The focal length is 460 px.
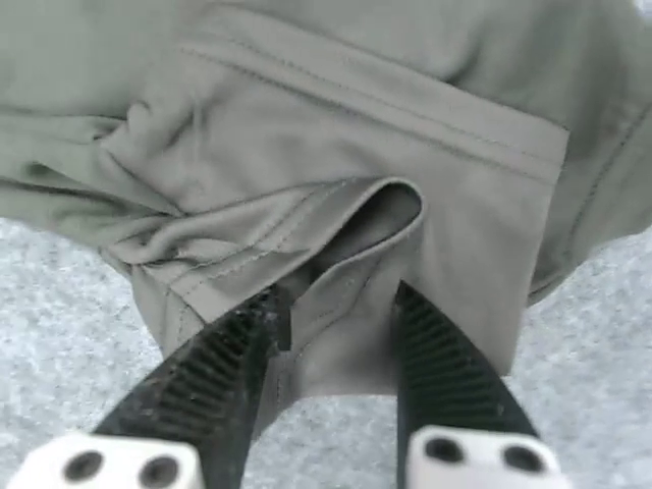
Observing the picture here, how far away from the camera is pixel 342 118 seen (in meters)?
0.13

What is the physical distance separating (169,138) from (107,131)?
0.057ft

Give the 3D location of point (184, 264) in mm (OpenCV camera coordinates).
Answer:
(-41, 8, 139)

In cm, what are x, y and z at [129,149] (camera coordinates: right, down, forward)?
(-5.4, -2.5, 13.1)

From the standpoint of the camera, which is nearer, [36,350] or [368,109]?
[368,109]

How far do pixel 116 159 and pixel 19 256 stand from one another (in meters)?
0.05

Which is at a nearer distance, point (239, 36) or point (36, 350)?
point (239, 36)

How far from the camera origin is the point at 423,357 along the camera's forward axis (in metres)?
0.10

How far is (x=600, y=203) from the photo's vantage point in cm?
14.6

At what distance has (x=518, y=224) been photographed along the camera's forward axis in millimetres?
140

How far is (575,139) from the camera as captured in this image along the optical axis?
14.2 cm

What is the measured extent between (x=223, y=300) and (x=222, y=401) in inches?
1.82

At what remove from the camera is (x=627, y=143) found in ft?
0.46

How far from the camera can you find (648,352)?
0.609 ft

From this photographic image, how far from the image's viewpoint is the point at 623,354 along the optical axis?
7.28 inches

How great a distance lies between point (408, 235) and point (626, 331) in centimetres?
10.8
